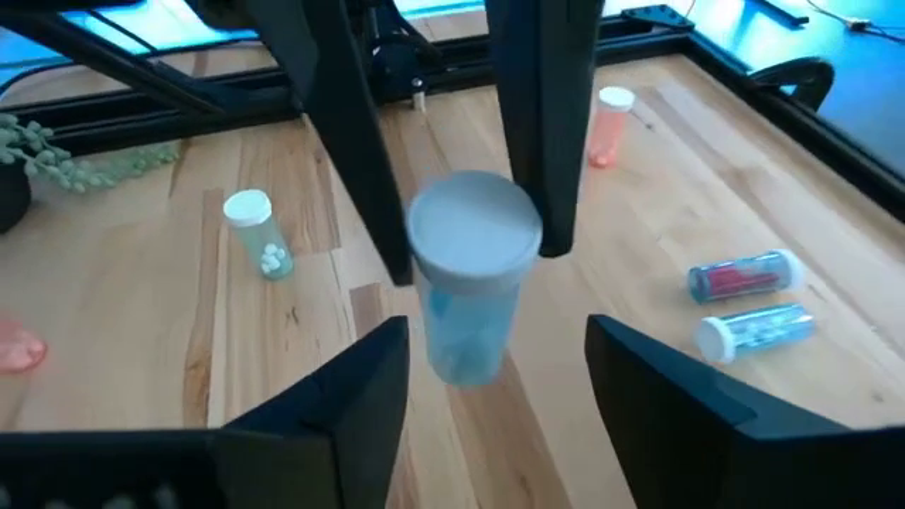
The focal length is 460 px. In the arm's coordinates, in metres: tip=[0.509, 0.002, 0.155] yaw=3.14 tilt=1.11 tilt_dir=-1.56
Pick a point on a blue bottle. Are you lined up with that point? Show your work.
Blue bottle: at (470, 276)
Going straight down, the gripper lands at: (506, 332)
Offset right in the image ≈ -0.008 m
Offset up in the image ≈ -0.007 m, ignoring height (the point only appears above the landing spot because of the viewpoint)
Image right, in the arm's axes = (cos(yaw), sin(yaw)) = (cos(3.14), sin(3.14)) = (-1.000, 0.002)
Image up, in the arm's axes = (-sin(yaw), cos(yaw)) = (-0.002, -1.000)
Move = offset right × image right + offset up × image up = -0.008 × (-1.000, 0.002) + (-0.007) × (-0.002, -1.000) = (0.008, 0.007) m
New position = tip + move = (0.509, 0.002) + (0.008, 0.007) = (0.517, 0.009) m
Distance to move = √(0.008² + 0.007²) = 0.011 m
Lined up (within 0.02 m)? 0.011 < 0.02, so yes
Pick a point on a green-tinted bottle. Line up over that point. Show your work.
Green-tinted bottle: at (255, 232)
Going straight down, the gripper lands at: (506, 332)
Offset right in the image ≈ -0.141 m
Offset up in the image ≈ 0.143 m
Image right, in the arm's axes = (cos(yaw), sin(yaw)) = (cos(3.14), sin(3.14)) = (-1.000, 0.002)
Image up, in the arm's axes = (-sin(yaw), cos(yaw)) = (-0.002, -1.000)
Move = offset right × image right + offset up × image up = -0.141 × (-1.000, 0.002) + 0.143 × (-0.002, -1.000) = (0.141, -0.143) m
New position = tip + move = (0.509, 0.002) + (0.141, -0.143) = (0.650, -0.141) m
Distance to move = √(0.141² + (-0.143)²) = 0.201 m
Already lined up (within 0.02 m)? 0.201 ≥ 0.02, so no
